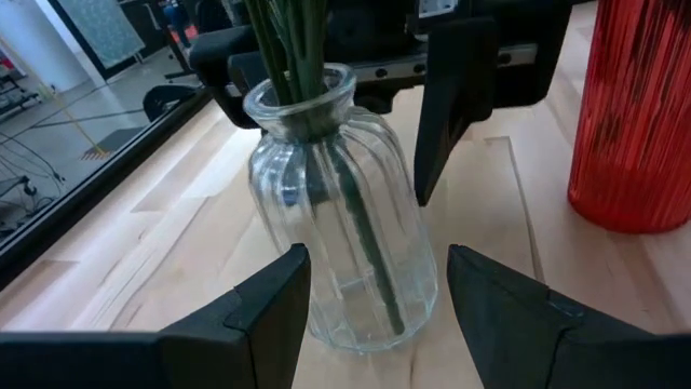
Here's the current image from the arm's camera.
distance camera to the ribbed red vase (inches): 6.1
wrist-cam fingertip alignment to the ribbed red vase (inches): 4.5 to the right and 0.3 up
